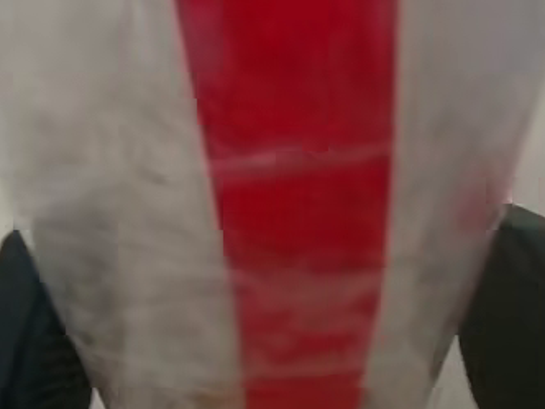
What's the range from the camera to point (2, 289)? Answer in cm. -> 7 cm
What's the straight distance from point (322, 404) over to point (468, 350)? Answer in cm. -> 3 cm
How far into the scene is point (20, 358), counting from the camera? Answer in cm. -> 6 cm
